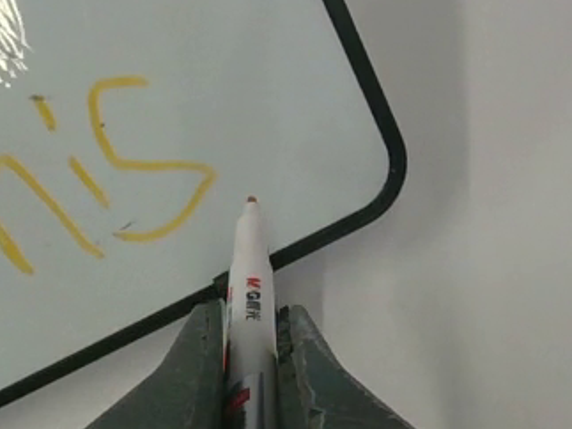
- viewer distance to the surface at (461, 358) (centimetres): 25.1
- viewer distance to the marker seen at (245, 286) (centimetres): 15.0
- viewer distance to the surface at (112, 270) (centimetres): 23.8
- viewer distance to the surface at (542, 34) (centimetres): 31.1
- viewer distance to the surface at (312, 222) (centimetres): 24.3
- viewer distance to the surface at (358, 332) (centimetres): 26.3
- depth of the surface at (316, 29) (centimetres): 22.4
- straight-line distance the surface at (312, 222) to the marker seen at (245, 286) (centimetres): 9.6
